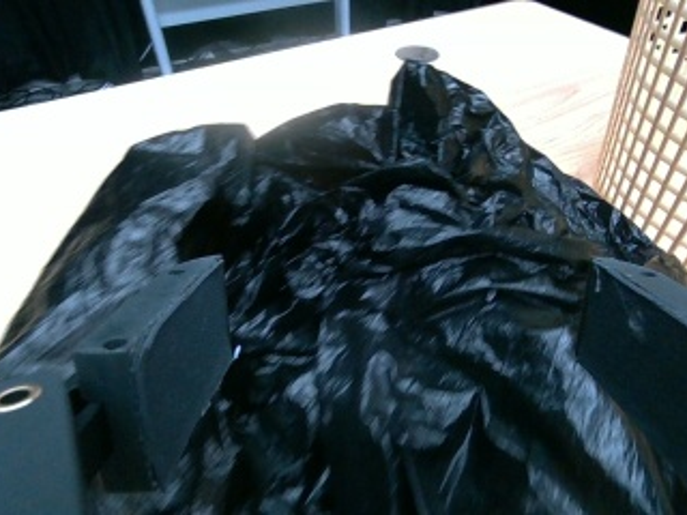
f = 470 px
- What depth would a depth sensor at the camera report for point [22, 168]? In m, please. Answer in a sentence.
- The image puts point [22, 168] at a depth of 0.356 m.
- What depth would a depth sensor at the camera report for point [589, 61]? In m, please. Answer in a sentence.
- The image puts point [589, 61] at a depth of 0.488 m.
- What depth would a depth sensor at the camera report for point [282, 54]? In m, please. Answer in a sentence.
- The image puts point [282, 54] at a depth of 0.503 m.
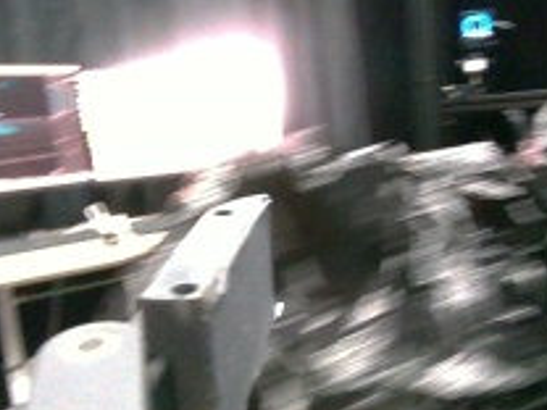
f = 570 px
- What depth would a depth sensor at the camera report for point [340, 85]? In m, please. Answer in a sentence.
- The image puts point [340, 85] at a depth of 2.183 m.
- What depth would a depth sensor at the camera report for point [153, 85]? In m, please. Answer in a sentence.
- The image puts point [153, 85] at a depth of 1.821 m.
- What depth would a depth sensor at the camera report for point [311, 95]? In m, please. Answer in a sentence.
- The image puts point [311, 95] at a depth of 2.152 m.
